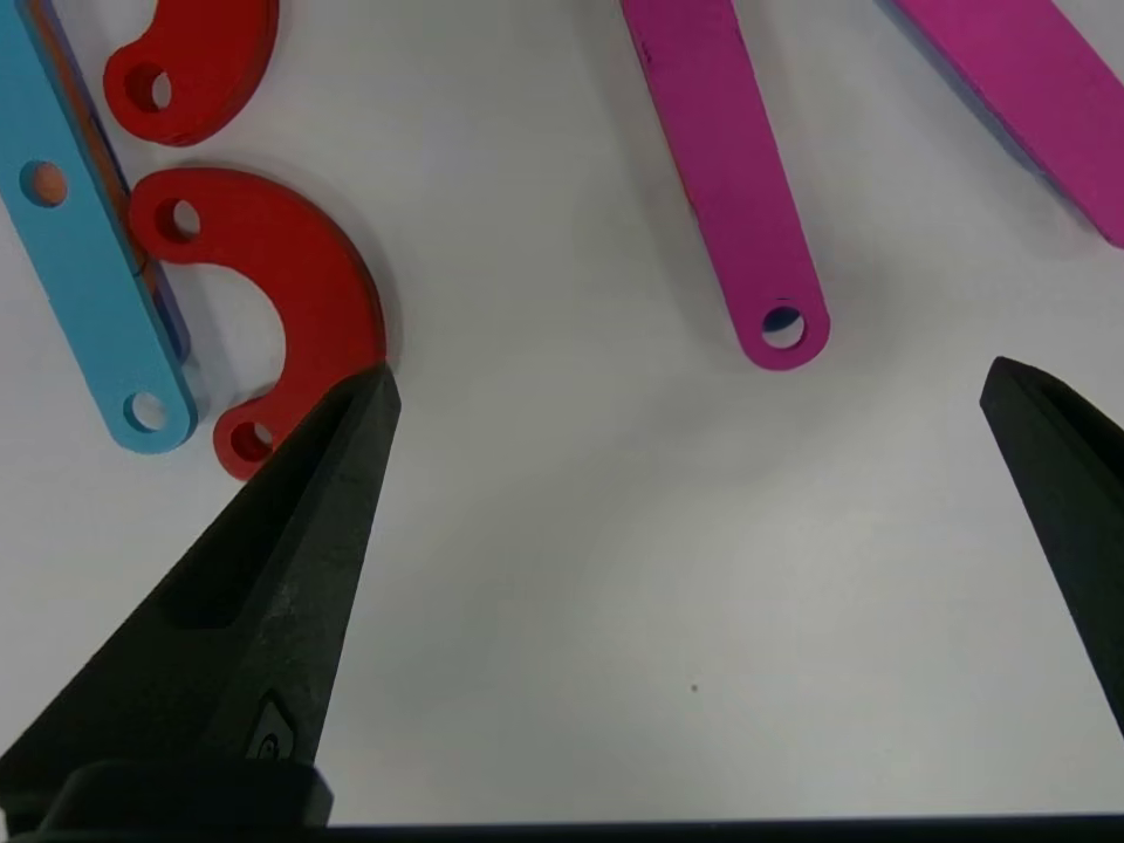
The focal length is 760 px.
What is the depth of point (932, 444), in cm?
17.8
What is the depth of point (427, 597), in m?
0.193
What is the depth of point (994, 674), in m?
0.195
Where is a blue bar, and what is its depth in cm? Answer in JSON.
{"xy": [74, 221], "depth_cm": 15.7}
